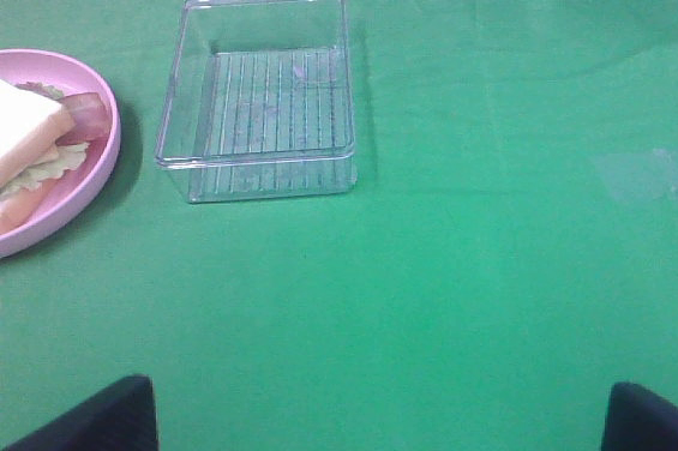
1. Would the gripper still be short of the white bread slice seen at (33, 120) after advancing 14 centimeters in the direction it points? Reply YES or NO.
YES
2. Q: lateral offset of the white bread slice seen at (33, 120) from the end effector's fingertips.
left by 24.5 centimeters
